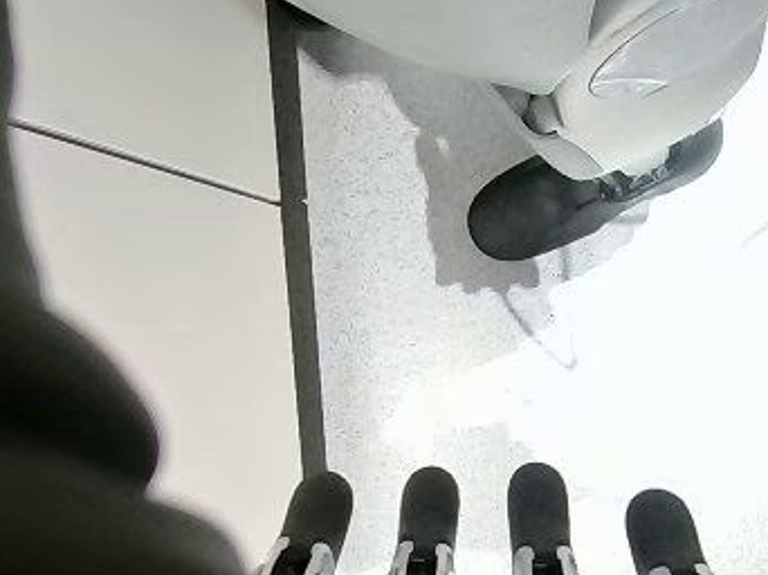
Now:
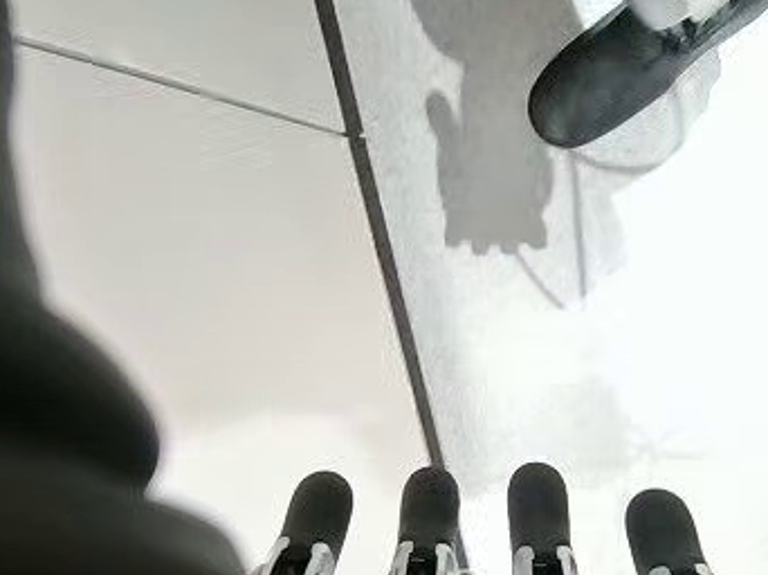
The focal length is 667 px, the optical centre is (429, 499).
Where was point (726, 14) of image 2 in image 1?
[663, 173]
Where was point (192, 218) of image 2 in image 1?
[68, 274]
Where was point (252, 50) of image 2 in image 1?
[186, 108]
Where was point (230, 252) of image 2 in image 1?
[110, 312]
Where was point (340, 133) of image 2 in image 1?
[274, 203]
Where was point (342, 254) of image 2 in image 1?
[251, 322]
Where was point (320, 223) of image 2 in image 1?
[230, 288]
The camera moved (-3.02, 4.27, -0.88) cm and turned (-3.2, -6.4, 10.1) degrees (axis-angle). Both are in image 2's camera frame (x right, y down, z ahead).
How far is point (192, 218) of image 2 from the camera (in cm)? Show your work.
Same point in image 1: (68, 274)
Lens distortion: small
Without the rotation = (68, 274) rotated by (3.2, 6.4, -10.1) degrees = (119, 304)
Shift in y = 304 - 218 = 86 px
Pixels from centre = 304 - 499 = -195 px
Depth = (focal length * move down - pixels from centre * move ahead) / shift = (667 * 4.27 - (-195) * (-0.88)) / 86 = (2848.09 - 171.6) / 86 = 2676.49 / 86 = 31.1 cm
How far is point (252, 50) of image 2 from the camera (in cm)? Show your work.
Same point in image 1: (186, 108)
Lens distortion: small
Without the rotation = (186, 108) rotated by (3.2, 6.4, -10.1) degrees = (194, 116)
Shift in y = 116 - 50 = 66 px
Pixels from centre = 116 - 499 = -383 px
Depth = (focal length * move down - pixels from centre * move ahead) / shift = (667 * 4.27 - (-383) * (-0.88)) / 66 = (2848.09 - 337.04) / 66 = 2511.05 / 66 = 38.0 cm
